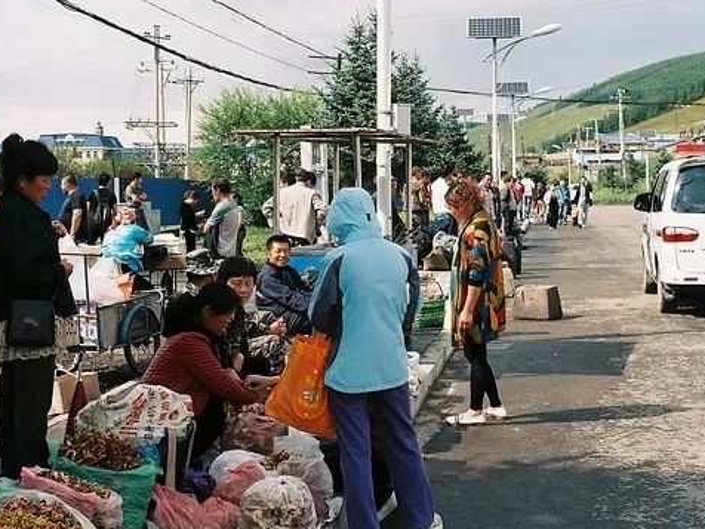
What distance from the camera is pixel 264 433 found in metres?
6.83

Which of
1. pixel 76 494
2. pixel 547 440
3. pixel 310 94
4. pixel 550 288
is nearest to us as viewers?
pixel 76 494

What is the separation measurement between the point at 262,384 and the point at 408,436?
1703 mm

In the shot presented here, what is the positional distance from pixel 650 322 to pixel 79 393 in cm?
1003

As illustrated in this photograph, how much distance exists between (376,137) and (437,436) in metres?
5.19

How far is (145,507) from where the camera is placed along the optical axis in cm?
530

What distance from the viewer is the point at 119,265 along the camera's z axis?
11.0m

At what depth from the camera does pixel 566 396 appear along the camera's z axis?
1008 cm

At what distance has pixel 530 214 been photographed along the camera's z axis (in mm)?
51343

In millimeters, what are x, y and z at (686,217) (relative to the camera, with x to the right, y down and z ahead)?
(4089, -580, 14447)

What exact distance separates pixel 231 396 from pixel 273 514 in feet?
3.57

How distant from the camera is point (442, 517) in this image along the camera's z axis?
6.61 m

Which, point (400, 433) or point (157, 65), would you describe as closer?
point (400, 433)

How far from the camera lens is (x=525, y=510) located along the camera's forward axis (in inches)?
265

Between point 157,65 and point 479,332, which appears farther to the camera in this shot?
point 157,65

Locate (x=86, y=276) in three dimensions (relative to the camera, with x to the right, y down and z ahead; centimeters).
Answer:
(-234, 10, 1030)

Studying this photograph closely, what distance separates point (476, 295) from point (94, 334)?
329 cm

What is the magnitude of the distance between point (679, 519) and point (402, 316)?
1942 millimetres

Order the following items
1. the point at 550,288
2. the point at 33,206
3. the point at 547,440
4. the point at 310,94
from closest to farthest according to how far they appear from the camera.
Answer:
the point at 33,206 → the point at 547,440 → the point at 550,288 → the point at 310,94

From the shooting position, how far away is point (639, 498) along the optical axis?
6.92m

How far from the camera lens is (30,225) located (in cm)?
579

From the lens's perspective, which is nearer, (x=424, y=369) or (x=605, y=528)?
(x=605, y=528)

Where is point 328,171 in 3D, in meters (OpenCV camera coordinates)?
(-0.43, -1.65, 20.79)
